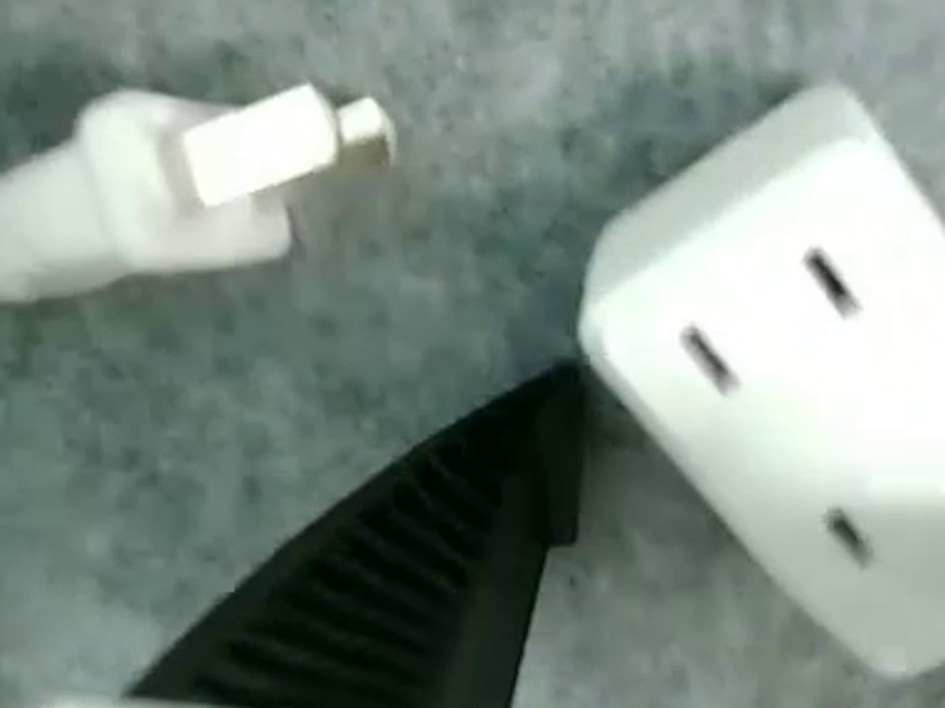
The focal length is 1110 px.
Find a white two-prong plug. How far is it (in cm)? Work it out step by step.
Position in the image: (213, 173)
Edge pixels: (91, 103), (125, 275)
Apparent size = √((125 - 91)² + (275 - 103)²) = 175 px
Physical size ≈ 1.5 cm
Distance = focal length · physical size / apparent size = 1110 · 1.5 / 175 = 9.5 cm
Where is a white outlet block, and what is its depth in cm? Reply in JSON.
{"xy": [852, 388], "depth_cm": 8.9}
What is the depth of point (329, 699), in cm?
8.2
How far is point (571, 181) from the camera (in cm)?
10.3
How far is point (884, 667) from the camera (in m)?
0.10
